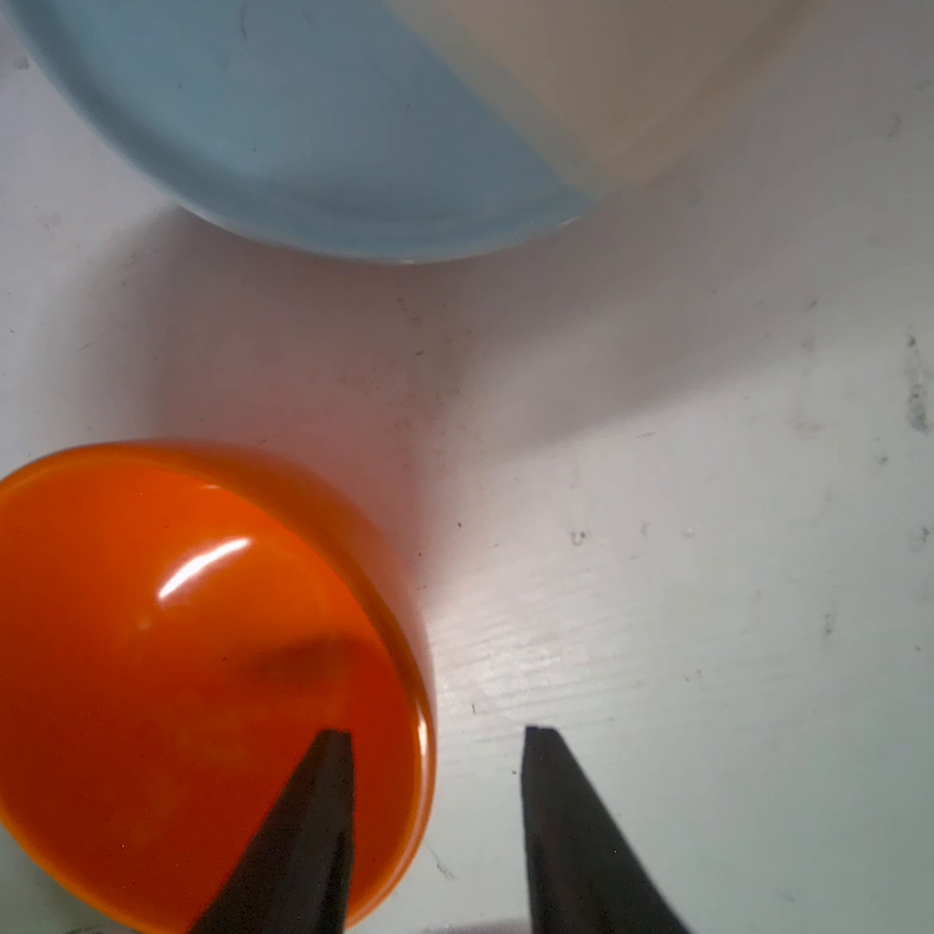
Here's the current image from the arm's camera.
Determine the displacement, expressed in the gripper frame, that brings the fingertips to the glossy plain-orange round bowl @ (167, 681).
left: 75 mm, down: 31 mm and forward: 43 mm

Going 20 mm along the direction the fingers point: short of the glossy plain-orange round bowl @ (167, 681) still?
yes

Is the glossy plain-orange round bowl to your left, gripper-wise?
yes

